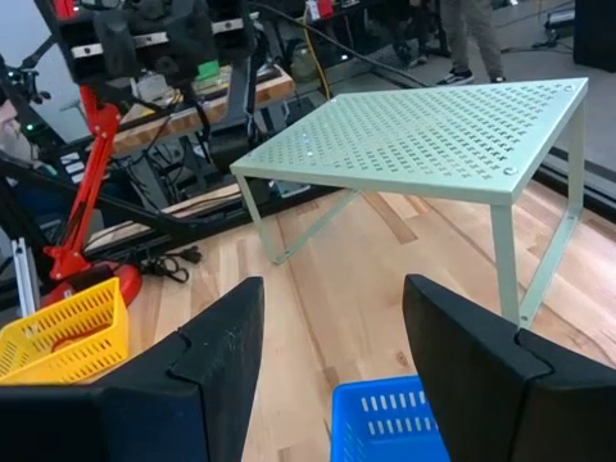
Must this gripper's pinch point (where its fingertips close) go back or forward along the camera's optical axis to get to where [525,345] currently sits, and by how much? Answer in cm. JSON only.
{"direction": "back", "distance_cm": 4.0}

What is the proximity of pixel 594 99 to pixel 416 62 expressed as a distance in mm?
1949

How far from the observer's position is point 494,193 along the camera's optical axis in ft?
0.985

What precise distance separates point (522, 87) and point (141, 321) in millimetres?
537

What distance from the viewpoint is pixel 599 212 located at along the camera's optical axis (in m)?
0.473

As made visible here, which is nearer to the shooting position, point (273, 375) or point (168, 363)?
point (168, 363)

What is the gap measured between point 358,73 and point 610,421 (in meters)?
4.736

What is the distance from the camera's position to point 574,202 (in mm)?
484

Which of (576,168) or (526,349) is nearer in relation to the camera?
(526,349)

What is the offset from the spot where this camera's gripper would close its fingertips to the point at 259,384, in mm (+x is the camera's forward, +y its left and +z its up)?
(302, 57, -133)

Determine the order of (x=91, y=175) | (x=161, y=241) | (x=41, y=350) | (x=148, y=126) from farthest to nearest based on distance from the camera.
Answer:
(x=148, y=126) > (x=161, y=241) > (x=91, y=175) > (x=41, y=350)

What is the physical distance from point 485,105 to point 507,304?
21.1 cm

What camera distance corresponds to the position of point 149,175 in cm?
171.1

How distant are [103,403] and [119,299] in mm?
541

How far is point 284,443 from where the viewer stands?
13.88 inches

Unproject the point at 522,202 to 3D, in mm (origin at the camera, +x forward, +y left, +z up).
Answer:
(534, -274, 37)

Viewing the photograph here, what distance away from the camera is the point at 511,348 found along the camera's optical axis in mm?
69

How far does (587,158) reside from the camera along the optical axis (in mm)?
2147

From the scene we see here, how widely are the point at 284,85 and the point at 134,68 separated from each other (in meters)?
1.209

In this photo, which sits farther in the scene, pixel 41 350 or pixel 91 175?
pixel 91 175

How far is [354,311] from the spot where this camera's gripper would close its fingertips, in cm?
35.9

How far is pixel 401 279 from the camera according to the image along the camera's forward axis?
48.0cm

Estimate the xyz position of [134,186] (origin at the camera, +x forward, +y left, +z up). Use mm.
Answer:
(1701, 713, 182)

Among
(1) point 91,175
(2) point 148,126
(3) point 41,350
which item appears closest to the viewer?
(3) point 41,350

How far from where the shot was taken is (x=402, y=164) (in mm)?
377

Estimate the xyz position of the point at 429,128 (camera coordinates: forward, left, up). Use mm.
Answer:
(427, -124, 104)

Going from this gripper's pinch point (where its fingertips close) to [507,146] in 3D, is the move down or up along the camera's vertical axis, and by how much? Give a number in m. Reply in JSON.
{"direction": "up", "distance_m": 0.088}
